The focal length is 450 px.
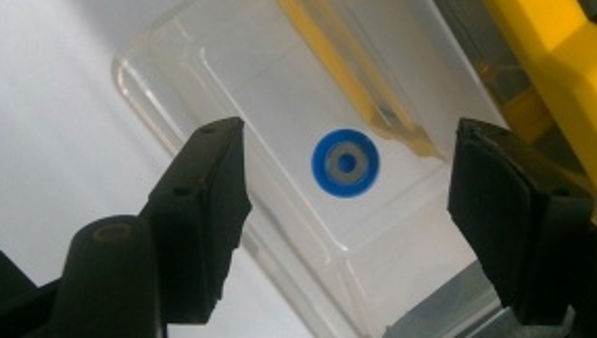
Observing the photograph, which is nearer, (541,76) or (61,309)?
(61,309)

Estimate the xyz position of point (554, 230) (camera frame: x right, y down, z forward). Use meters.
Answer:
(0.043, 0.010, 0.076)

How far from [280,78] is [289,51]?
0.99 inches

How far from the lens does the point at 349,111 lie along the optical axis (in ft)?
1.367

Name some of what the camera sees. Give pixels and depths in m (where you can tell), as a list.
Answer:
- drawer [289, 80]: 0.404 m
- blue ring [345, 163]

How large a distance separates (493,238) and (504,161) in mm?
17

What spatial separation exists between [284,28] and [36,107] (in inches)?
8.70

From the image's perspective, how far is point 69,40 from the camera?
375 millimetres

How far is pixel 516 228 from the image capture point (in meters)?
0.083

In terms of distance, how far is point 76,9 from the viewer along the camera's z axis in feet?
1.215

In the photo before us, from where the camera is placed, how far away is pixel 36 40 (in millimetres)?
372

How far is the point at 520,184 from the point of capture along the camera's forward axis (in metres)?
0.081

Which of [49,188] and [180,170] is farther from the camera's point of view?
[49,188]

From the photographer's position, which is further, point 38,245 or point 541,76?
point 38,245

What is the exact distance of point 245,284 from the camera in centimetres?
44.0

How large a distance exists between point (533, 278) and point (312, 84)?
342 mm

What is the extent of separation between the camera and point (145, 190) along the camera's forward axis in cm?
41.1

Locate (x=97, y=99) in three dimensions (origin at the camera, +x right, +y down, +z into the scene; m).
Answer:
(-0.172, -0.060, 0.389)
